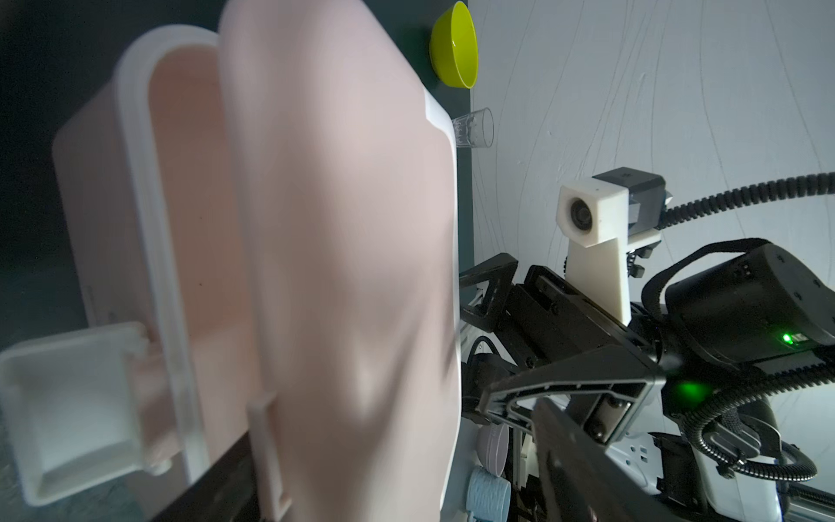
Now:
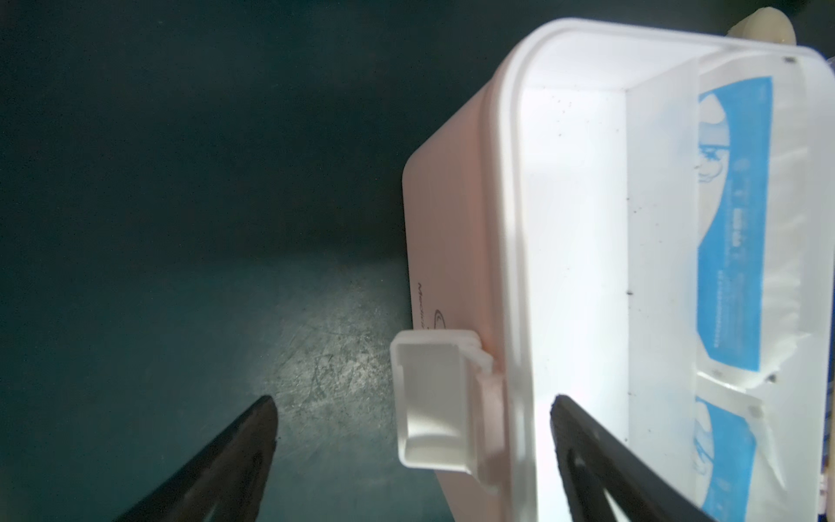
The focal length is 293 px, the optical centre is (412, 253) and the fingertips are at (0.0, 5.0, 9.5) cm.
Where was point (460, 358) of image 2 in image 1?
[115, 353]
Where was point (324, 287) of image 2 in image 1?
out of view
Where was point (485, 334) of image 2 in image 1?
[150, 321]
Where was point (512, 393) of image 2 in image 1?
[170, 367]
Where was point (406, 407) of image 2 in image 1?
[35, 435]
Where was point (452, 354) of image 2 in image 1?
[105, 351]
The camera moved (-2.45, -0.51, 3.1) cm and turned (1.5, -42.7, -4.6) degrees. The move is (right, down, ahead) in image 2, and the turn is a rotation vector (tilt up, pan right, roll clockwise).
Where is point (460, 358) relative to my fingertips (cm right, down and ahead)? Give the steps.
Same point in image 1: (115, 353)
Lens distortion: small
With the camera's turn undone = (115, 353) rotated by (-1.5, 42.7, 4.6) degrees = (393, 320)
Parallax in x = 393 - 460 = -67 px
Pixels from centre = 393 - 412 = -19 px
Depth = (focal length * move right - pixels from centre * move ahead) / parallax = (293 * (-2.45) - (-19) * 3.1) / (-67) = (-717.85 - (-58.9)) / (-67) = -658.95 / (-67) = 9.8 cm
Right of the camera: about 1.6 cm
Down from the camera: about 3.3 cm
Offset = (right, down, depth) - fingertips = (1.6, 3.3, 9.8) - (0.0, 5.0, 9.5) = (1.6, -1.7, 0.3) cm
Would the fingertips close on that exact spot? maybe
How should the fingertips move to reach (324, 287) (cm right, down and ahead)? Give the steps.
Same point in image 1: out of view, so can't triangulate
Depth: about 19.2 cm
Right of the camera = (x - centre x) * depth / focal length = (324 - 412) * 19.2 / 293 = -5.8 cm
Down from the camera = (y - centre y) * depth / focal length = (287 - 253) * 19.2 / 293 = 2.2 cm
Offset = (right, down, depth) - fingertips = (-5.8, 2.2, 19.2) - (0.0, 5.0, 9.5) = (-5.8, -2.8, 9.7) cm
Would the fingertips close on that exact spot? no
